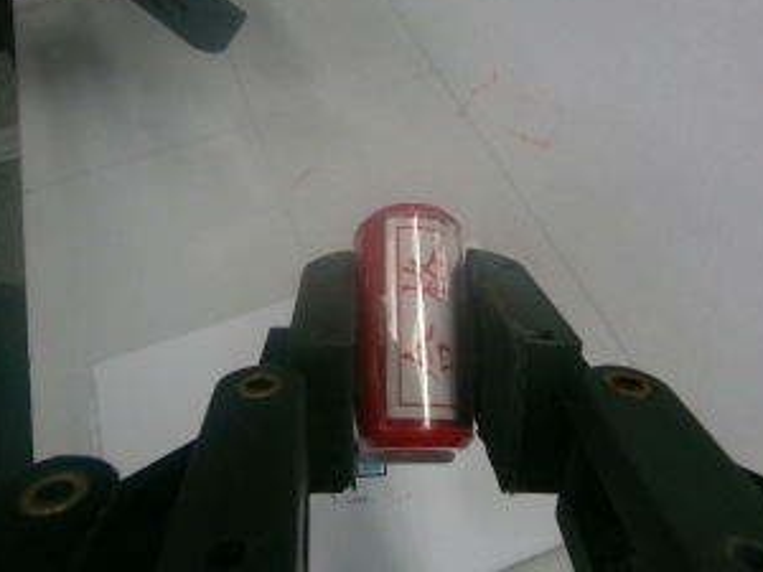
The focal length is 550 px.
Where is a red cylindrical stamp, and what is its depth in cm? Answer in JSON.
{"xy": [415, 420], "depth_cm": 8.7}
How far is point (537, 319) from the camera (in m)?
0.080
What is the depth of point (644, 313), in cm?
19.6
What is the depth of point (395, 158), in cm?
24.0
